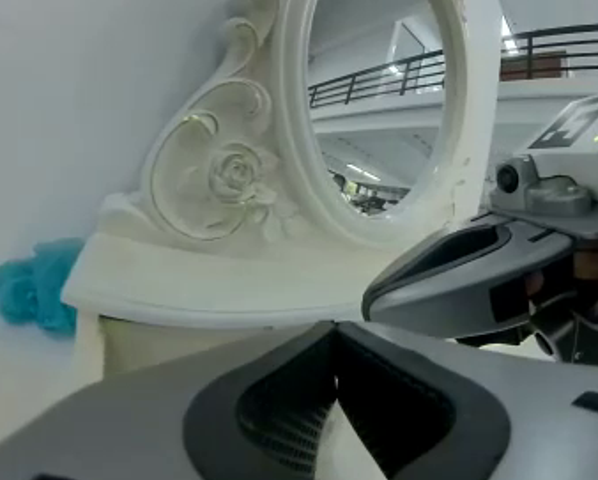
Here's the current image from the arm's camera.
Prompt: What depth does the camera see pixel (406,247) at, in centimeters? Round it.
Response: 52

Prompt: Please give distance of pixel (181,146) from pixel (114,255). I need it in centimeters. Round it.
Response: 12

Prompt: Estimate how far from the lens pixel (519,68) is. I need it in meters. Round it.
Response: 2.10

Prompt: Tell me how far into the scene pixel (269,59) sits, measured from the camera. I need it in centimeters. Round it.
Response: 27

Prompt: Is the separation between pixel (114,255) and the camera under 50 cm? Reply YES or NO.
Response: YES

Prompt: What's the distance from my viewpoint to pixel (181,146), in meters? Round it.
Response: 0.25

